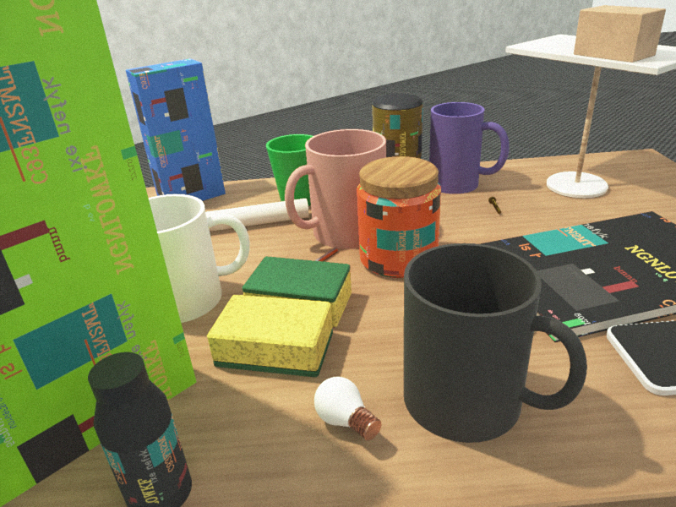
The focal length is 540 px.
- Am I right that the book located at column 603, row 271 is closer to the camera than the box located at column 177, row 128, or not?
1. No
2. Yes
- 2
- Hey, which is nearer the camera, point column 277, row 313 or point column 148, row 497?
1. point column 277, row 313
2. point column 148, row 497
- 2
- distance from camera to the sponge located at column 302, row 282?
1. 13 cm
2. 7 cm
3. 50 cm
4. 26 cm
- 3
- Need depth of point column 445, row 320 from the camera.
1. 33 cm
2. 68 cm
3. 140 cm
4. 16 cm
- 1
